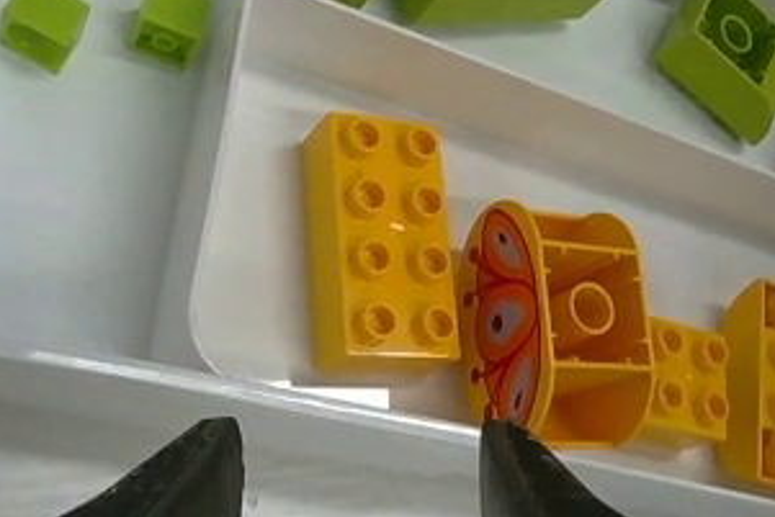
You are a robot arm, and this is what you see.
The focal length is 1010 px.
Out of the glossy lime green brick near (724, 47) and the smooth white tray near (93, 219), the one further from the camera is the glossy lime green brick.
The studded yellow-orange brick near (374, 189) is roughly 35 millimeters across.
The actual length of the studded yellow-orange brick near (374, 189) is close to 66 millimeters.
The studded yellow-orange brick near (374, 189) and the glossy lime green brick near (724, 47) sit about 146 millimeters from each other.
